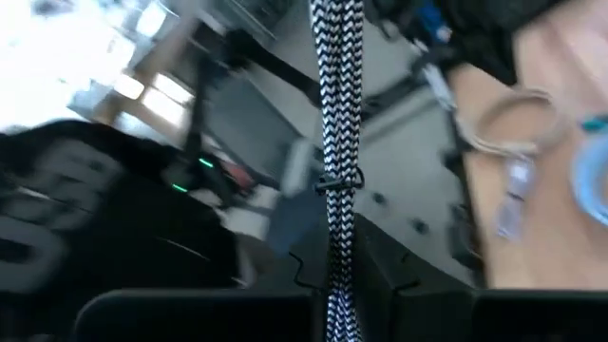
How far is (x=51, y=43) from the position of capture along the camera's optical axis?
10.719 feet

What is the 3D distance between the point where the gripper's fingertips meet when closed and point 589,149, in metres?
0.41

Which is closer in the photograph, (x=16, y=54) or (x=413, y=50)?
(x=413, y=50)

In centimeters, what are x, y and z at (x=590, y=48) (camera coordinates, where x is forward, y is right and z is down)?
(45.1, 42.3, -18.3)

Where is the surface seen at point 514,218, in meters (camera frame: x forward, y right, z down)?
(0.394, 0.272, 0.060)

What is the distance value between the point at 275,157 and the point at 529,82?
1161mm

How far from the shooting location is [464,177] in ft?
1.64

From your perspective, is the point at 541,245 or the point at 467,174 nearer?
the point at 541,245

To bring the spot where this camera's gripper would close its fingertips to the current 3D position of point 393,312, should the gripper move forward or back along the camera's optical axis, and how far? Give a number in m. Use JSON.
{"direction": "back", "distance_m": 0.051}

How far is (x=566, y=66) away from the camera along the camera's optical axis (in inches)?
18.22

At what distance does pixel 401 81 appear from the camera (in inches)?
30.57

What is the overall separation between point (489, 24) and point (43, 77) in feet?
13.83

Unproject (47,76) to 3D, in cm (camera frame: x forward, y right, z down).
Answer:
(322.5, -274.6, -102.3)

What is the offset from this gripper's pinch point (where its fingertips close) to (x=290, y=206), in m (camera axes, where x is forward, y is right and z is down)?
(1.408, -0.084, 0.149)

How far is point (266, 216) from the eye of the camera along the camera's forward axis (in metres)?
1.68

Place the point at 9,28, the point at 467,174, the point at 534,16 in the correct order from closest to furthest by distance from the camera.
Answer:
the point at 467,174
the point at 534,16
the point at 9,28

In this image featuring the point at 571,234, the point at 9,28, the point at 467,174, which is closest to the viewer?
the point at 571,234

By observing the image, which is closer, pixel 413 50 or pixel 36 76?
pixel 413 50

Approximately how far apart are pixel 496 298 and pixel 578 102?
1.771 feet

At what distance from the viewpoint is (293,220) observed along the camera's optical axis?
56.17 inches

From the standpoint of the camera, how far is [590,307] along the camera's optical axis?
0.03 m

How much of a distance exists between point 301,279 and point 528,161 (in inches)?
17.95

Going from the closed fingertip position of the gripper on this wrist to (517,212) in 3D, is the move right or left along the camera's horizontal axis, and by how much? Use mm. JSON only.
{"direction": "right", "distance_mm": 266}

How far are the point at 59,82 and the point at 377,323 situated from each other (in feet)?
14.07

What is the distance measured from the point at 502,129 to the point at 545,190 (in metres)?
0.13

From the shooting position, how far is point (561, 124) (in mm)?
415

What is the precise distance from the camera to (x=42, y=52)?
10.578 ft
